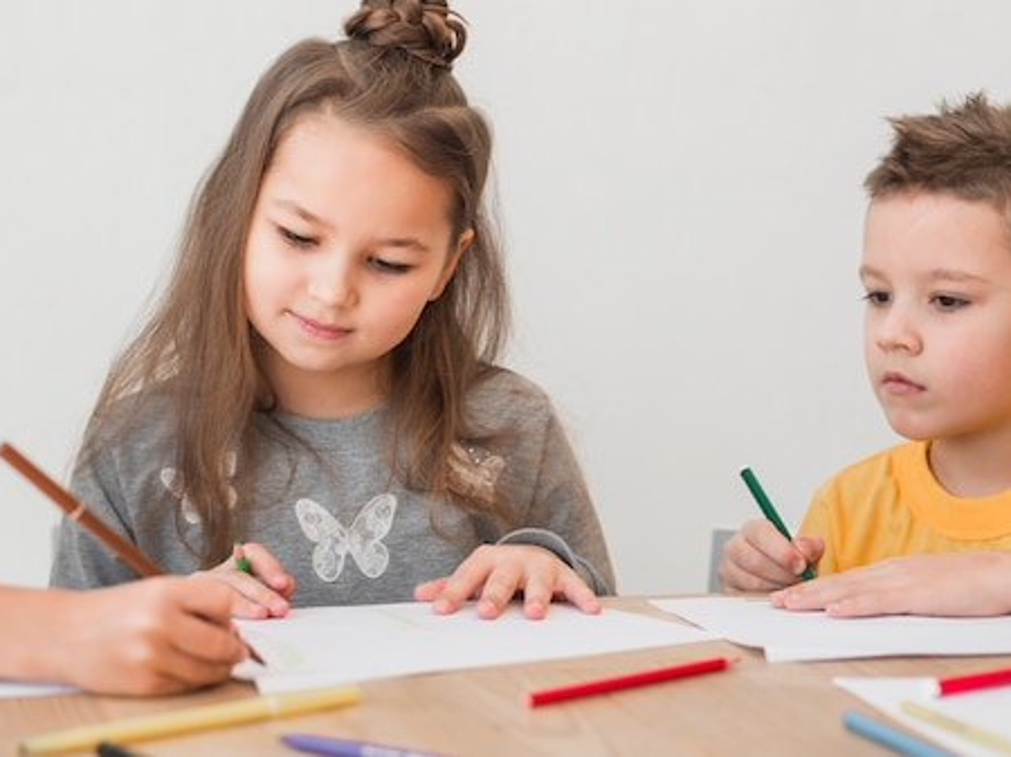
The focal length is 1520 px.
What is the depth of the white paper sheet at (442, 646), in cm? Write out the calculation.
Edges: (241, 676), (690, 625)
Physical size across the view ≈ 25.8 cm
Size in pixels = √((690 − 241)² + (676 − 625)²) = 452 px
Depth = focal length × physical size / size in pixels = 1520 × 25.8 / 452 = 86.8 cm
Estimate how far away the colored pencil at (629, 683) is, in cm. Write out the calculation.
Edges: (525, 701), (732, 661)
Physical size across the view ≈ 10.6 cm
Size in pixels = √((732 − 525)² + (701 − 661)²) = 211 px
Depth = focal length × physical size / size in pixels = 1520 × 10.6 / 211 = 76.4 cm
